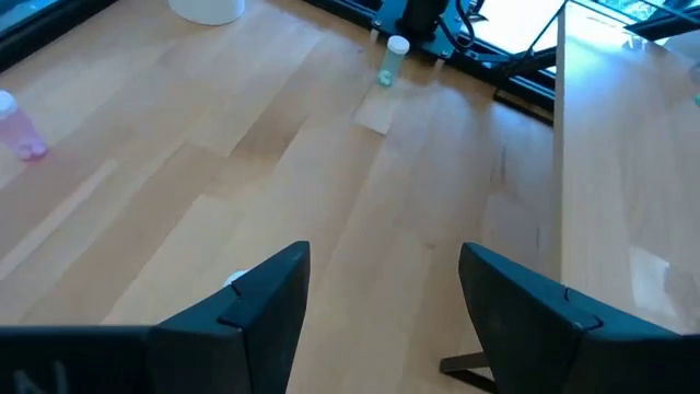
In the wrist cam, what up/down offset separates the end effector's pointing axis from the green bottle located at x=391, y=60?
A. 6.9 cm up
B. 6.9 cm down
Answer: A
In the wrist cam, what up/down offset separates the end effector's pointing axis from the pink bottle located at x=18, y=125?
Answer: 1.5 cm up
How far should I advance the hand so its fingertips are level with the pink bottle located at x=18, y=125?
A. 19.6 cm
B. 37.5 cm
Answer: A
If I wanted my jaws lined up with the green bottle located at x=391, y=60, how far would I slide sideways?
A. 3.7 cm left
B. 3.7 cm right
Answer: B
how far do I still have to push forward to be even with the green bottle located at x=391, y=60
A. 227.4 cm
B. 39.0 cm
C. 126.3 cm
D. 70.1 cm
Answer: B
